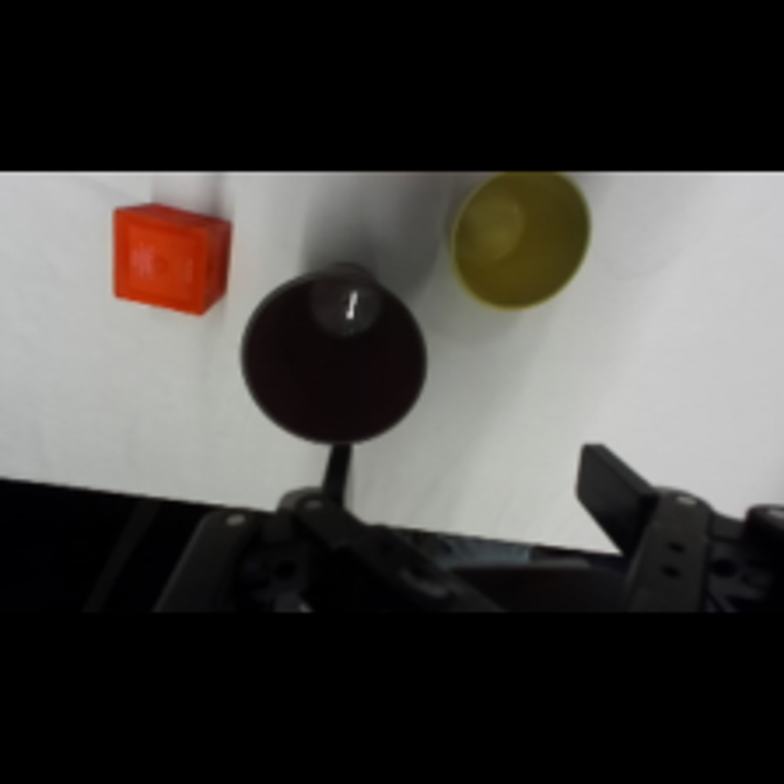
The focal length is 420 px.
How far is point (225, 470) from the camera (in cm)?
39.5
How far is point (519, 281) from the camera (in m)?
0.286
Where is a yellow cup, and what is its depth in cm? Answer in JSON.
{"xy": [519, 239], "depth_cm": 31.4}
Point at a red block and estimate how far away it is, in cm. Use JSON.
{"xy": [166, 257], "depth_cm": 26.6}
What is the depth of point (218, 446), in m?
0.384
